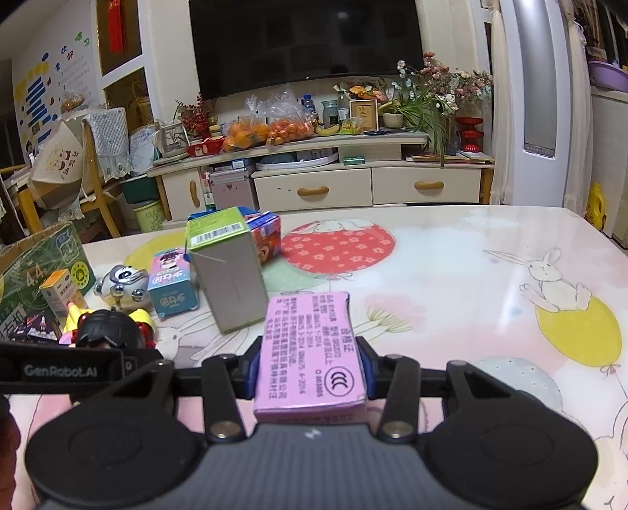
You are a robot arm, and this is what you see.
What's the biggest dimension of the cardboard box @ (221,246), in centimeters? 10
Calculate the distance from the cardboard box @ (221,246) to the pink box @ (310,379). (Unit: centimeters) 13
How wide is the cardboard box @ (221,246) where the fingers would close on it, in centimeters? 5
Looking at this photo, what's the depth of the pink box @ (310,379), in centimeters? 9
